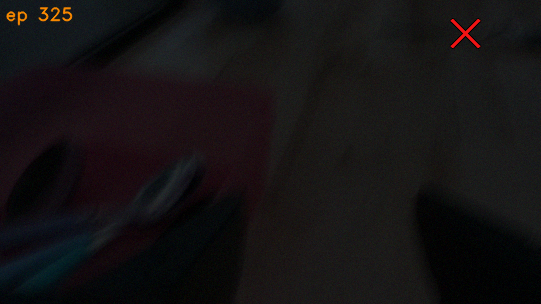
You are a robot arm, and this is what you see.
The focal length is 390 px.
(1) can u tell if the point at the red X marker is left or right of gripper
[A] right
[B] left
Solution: [A]
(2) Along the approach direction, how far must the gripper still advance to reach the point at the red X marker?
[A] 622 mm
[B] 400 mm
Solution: [B]
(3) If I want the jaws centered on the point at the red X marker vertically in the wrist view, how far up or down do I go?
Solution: Up 14 mm
